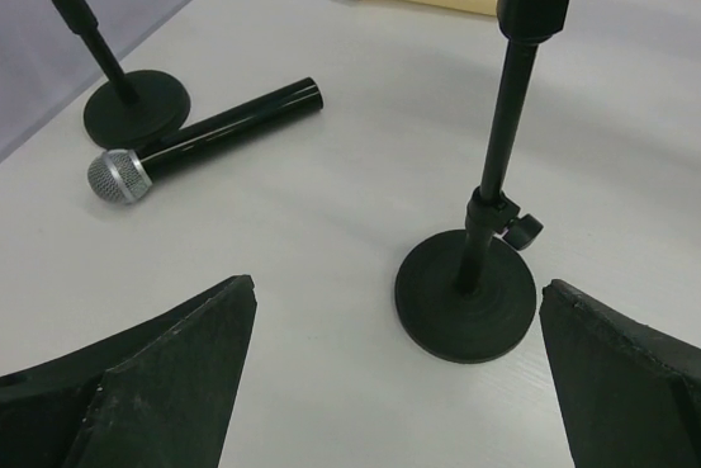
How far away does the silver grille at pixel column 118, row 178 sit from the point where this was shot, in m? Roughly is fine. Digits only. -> 0.44
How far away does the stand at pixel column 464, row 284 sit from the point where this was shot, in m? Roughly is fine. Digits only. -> 0.38
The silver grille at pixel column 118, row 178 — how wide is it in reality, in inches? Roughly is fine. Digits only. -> 2
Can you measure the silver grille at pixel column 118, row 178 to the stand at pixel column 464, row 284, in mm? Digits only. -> 315
